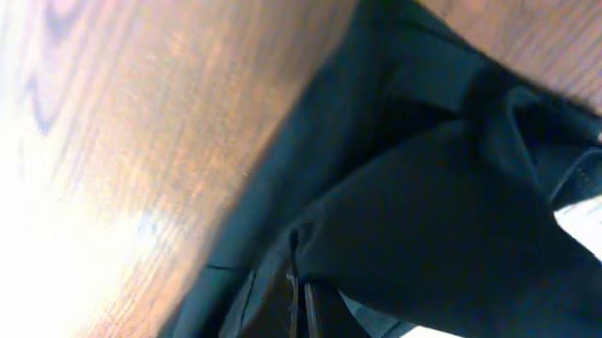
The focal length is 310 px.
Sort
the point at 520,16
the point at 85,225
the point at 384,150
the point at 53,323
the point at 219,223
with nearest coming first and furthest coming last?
the point at 520,16 < the point at 384,150 < the point at 219,223 < the point at 85,225 < the point at 53,323

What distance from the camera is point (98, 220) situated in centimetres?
27.9

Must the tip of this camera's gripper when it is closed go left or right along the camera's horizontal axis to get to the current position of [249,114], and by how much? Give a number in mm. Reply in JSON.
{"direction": "left", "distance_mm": 29}

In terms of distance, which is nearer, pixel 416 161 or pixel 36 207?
pixel 416 161

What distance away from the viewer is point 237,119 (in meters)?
0.19

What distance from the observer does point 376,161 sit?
154 millimetres

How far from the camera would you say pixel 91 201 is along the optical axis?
278mm

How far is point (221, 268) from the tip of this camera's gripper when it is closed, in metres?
0.14

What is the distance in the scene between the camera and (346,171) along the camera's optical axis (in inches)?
6.41

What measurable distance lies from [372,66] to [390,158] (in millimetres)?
45

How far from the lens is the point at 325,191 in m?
0.17

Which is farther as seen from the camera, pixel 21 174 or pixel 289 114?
pixel 21 174

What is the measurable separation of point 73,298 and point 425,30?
0.42 meters

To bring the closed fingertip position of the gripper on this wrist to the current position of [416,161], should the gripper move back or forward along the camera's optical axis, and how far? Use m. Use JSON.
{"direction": "forward", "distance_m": 0.051}

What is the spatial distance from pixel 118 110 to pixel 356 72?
0.19 meters

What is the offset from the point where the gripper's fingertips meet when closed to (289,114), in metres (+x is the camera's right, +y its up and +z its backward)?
(-0.005, 0.065, -0.075)

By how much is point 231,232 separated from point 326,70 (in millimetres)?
123

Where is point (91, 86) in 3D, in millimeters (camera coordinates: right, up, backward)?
(-166, 65, -243)

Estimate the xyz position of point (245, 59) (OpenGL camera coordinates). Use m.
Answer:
(-0.031, 0.062, -0.175)

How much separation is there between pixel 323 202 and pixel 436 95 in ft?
0.26

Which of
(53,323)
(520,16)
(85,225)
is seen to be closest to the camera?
(520,16)

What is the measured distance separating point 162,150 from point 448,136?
187mm

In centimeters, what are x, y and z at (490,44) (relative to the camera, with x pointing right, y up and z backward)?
(7.8, 5.0, -12.3)

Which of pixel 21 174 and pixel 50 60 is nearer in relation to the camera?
pixel 50 60

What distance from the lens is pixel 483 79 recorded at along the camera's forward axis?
0.414 ft

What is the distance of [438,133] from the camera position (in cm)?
14.1

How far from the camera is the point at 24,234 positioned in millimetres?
355
